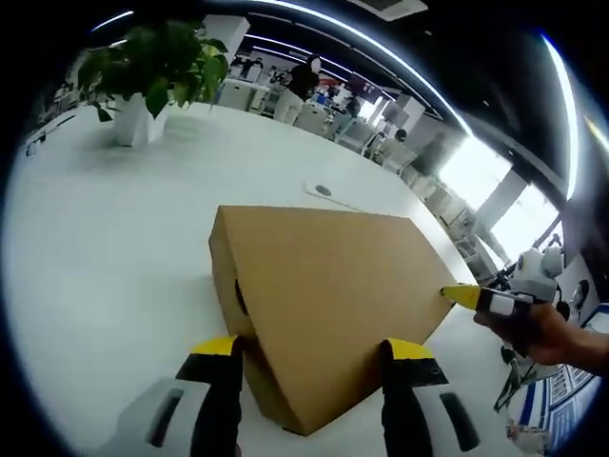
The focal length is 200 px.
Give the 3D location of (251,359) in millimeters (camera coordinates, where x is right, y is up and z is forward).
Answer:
(-35, -63, 98)

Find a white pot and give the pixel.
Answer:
(135, 122)

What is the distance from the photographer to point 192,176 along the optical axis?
286mm

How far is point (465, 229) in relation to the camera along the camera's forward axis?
3.368m

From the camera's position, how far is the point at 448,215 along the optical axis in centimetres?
380.1

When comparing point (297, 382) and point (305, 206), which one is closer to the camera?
point (297, 382)

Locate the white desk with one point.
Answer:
[105,248]

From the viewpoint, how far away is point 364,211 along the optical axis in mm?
478

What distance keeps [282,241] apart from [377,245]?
9.4cm

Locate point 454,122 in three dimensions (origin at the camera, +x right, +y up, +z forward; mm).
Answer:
(3503, 3123, 3328)

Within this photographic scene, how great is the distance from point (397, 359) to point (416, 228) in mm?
223

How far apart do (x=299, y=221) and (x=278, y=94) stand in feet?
9.221

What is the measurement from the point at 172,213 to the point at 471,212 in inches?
190.81

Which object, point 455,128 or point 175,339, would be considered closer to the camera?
point 175,339

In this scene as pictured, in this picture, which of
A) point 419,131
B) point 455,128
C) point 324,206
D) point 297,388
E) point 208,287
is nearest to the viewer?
point 297,388

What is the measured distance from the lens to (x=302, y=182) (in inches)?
17.08

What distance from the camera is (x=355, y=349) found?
0.101 m

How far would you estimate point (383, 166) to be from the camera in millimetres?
2709

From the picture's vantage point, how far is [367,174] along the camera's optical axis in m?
0.743
